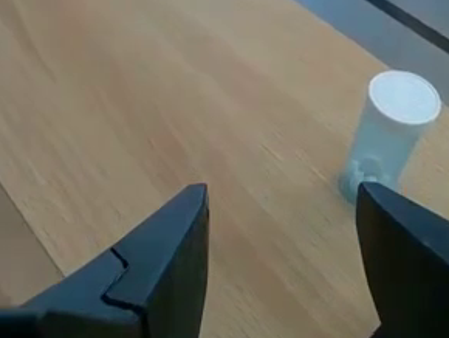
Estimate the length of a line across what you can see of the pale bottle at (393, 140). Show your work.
Actual size ≈ 2.2 cm
Edge pixels: (356, 129), (414, 147)
Apparent size = sqrt((414 - 356)^2 + (147 - 129)^2) = 61 px
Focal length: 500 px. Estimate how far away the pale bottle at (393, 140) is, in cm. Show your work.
Depth = focal length * actual size / apparent size = 500 * 2.2 / 61 = 18.0 cm
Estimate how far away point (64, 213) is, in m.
0.209
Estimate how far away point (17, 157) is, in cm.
22.5
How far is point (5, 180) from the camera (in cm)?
21.7
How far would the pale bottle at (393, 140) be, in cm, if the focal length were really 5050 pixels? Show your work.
Depth = focal length * actual size / apparent size = 5050 * 2.2 / 61 = 182.1 cm
